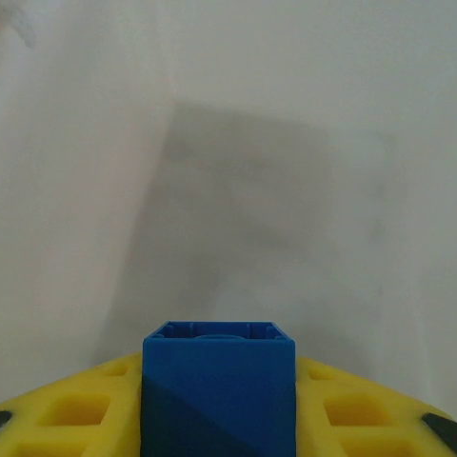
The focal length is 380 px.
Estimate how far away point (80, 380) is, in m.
0.075
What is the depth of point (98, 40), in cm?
18.8
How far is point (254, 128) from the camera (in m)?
0.164
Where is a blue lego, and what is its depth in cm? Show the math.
Position in the image: (219, 395)
Endpoints: (142, 389), (294, 389)
Size in pixels = 294 - 142 = 152 px
Real size: about 3.0 cm
Depth = focal length * real size / size in pixels = 380 * 3.0 / 152 = 7.5 cm
